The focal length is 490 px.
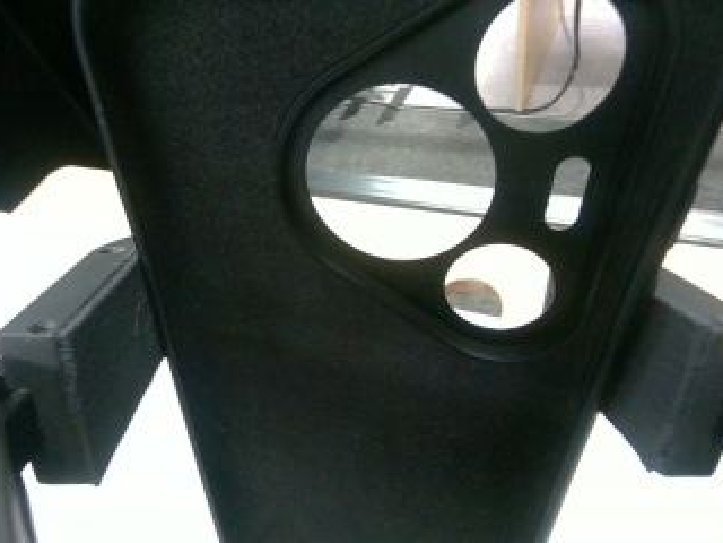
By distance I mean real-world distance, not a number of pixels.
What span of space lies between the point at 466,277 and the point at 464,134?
1.132m

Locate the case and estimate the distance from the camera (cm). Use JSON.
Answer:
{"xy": [340, 374], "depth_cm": 8.1}

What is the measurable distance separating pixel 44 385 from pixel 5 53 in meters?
1.359

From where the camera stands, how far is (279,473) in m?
0.095

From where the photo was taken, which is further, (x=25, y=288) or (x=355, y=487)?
(x=25, y=288)

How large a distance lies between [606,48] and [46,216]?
63.01 inches

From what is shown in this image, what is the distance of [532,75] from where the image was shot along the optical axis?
59.59 inches

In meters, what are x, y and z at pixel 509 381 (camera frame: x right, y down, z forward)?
(0.023, 0.017, 0.079)

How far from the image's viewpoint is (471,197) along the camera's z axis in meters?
1.259

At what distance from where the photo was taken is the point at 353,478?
0.094 meters

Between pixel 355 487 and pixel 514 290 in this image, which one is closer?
pixel 355 487

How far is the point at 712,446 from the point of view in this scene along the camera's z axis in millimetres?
74

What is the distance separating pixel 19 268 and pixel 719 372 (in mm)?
554

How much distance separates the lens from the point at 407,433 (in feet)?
0.282

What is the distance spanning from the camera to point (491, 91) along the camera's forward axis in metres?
1.476

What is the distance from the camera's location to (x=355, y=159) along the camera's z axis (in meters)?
1.450

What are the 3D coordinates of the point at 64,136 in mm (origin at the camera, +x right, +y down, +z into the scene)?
(-783, -355, 1226)

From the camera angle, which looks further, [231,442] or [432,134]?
[432,134]
